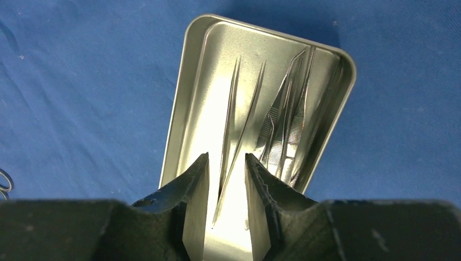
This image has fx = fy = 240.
The forward offset of the tray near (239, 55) from the gripper's fingertips along the approach axis is 4.4 centimeters.
Compared with the fingertips, the tray sits off to the side by 0.8 centimeters right.
